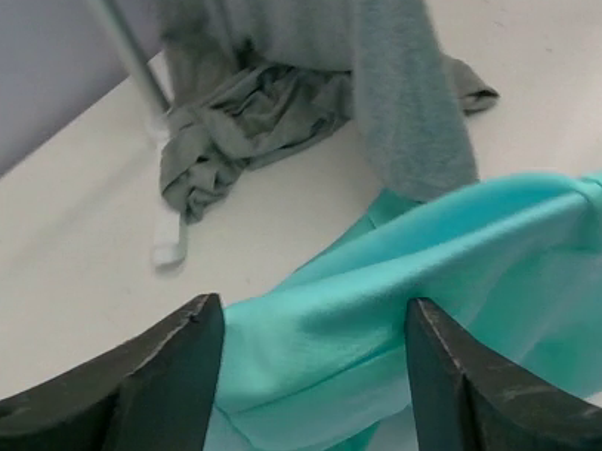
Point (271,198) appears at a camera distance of 0.62 metres.
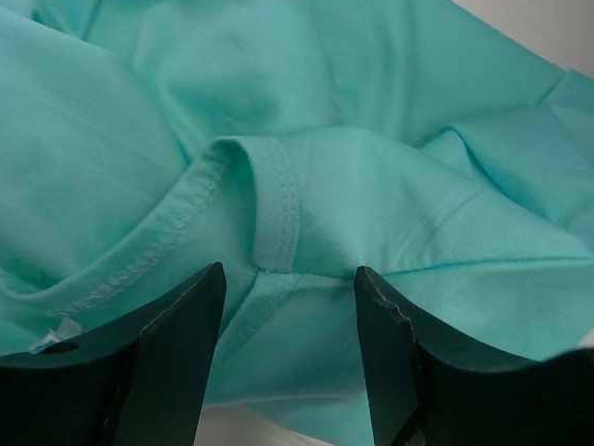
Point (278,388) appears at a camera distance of 0.15 metres.
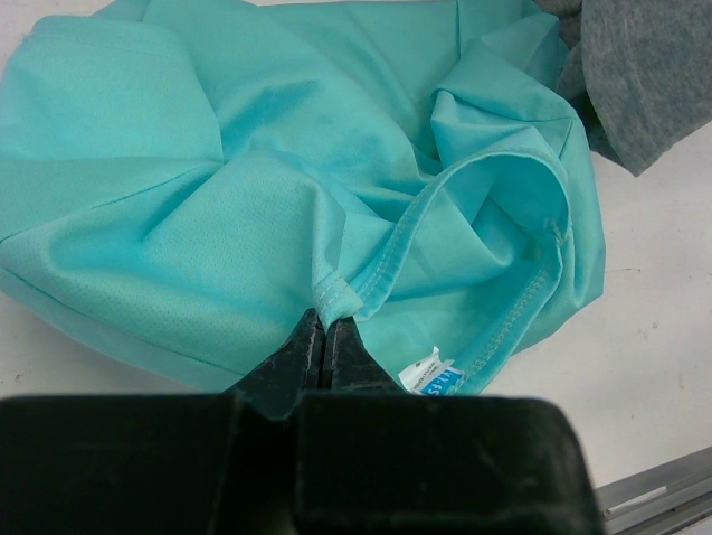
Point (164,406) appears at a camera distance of 0.03 metres.
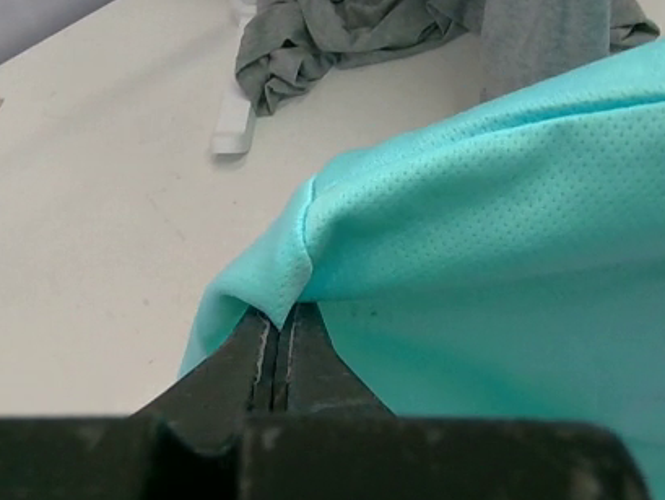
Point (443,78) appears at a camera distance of 0.58 metres.
